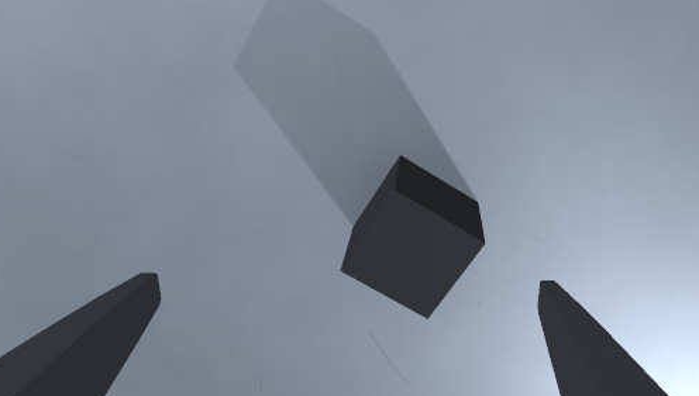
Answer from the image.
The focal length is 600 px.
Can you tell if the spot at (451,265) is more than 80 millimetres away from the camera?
Yes

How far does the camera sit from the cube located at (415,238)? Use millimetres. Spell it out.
One hundred sixty-two millimetres

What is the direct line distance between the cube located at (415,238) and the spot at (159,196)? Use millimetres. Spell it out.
Eighty-seven millimetres

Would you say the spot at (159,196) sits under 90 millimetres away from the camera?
No

